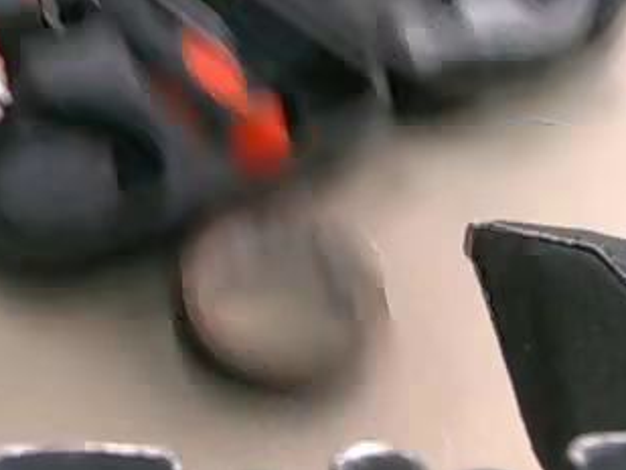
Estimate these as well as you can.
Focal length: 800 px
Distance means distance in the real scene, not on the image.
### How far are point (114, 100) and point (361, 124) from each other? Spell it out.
three inches

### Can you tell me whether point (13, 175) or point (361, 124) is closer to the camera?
point (13, 175)

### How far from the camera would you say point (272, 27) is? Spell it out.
eleven inches

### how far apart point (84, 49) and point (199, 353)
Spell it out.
four inches

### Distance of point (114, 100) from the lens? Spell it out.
nine inches

